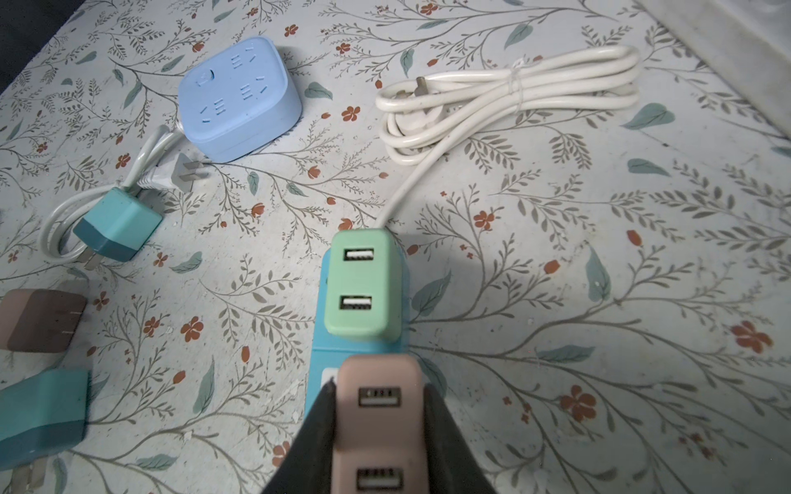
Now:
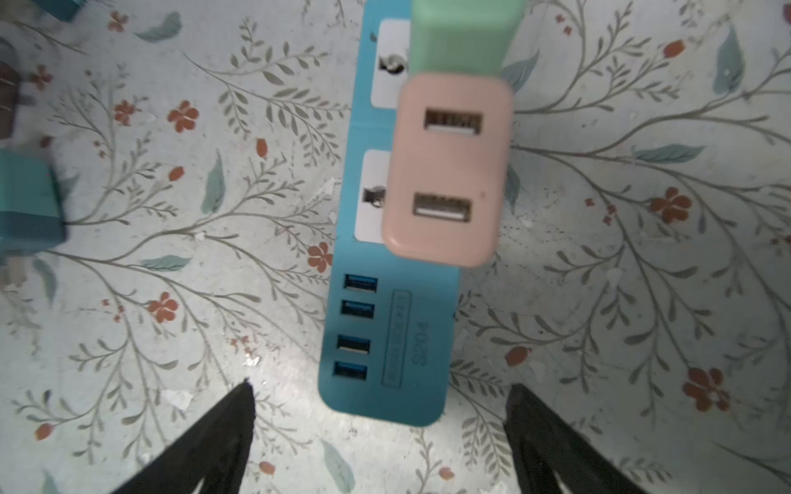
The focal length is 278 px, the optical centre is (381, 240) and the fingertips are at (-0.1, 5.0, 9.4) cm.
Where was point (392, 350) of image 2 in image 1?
out of view
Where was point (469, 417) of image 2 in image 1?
out of view
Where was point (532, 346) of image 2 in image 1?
out of view
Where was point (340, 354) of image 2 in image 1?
out of view
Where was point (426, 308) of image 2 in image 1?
out of view
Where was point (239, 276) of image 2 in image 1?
[214, 476]
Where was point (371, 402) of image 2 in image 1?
out of view
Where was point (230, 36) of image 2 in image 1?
[233, 267]
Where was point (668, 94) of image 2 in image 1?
[555, 303]
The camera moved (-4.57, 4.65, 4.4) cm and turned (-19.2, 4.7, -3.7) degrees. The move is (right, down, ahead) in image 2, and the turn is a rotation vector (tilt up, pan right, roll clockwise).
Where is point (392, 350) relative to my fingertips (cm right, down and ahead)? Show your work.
Match in image 1: out of view, so can't triangulate
Depth by eye ≈ 10.2 cm
Right of the camera ≈ 0.4 cm
Down from the camera ≈ 3.8 cm
Offset = (right, down, depth) - fingertips = (0.4, 3.8, 10.2) - (-0.1, 5.0, 9.4) = (0.5, -1.2, 0.8) cm
Between the fingers? maybe
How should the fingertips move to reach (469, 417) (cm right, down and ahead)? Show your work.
Match in image 1: out of view, so can't triangulate
Depth by eye ≈ 12.9 cm
Right of the camera ≈ 4.1 cm
Down from the camera ≈ 7.7 cm
Offset = (right, down, depth) - fingertips = (4.1, 7.7, 12.9) - (-0.1, 5.0, 9.4) = (4.2, 2.7, 3.5) cm
Between the fingers? no
